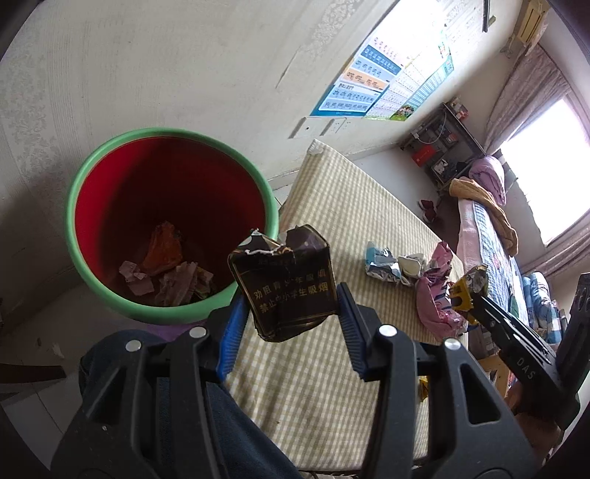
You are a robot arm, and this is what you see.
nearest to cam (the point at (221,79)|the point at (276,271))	point at (276,271)
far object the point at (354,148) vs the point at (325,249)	point at (354,148)
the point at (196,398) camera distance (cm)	4.4
